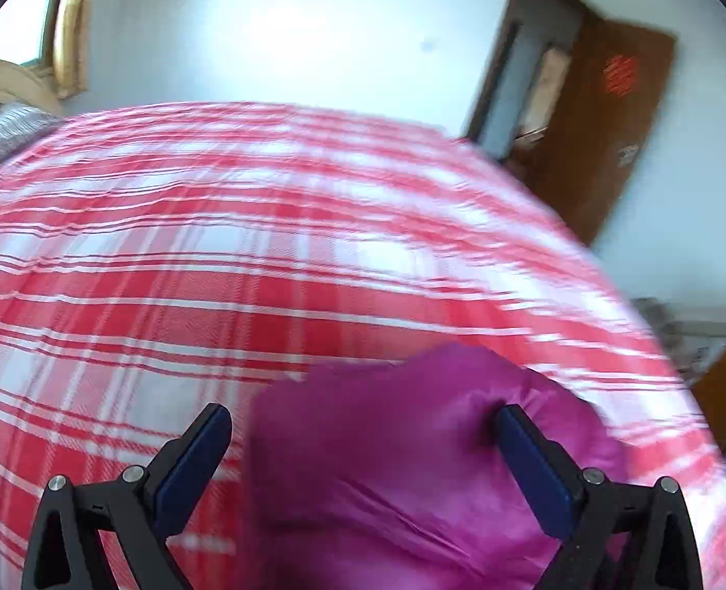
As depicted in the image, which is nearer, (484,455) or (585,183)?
(484,455)

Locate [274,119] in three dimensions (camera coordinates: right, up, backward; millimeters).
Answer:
(-223, 446, -691)

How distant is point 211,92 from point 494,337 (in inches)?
75.19

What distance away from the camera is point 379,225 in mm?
354

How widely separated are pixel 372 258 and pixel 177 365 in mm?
199

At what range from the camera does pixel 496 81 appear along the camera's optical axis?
8.547 ft

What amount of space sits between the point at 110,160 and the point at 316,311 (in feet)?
1.740

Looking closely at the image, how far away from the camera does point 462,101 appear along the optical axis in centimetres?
173.9

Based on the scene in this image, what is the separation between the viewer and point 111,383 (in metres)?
0.153

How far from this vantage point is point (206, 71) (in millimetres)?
1288

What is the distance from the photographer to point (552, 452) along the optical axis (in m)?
0.073

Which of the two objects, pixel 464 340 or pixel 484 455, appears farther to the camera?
pixel 464 340

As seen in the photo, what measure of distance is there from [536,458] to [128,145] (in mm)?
754

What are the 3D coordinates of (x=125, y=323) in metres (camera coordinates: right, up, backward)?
(-0.180, -0.019, -0.189)

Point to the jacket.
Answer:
(410, 475)

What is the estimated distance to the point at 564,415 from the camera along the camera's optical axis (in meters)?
0.111

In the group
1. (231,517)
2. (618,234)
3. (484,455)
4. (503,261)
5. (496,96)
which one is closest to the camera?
(484,455)

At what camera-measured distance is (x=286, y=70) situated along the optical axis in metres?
1.422
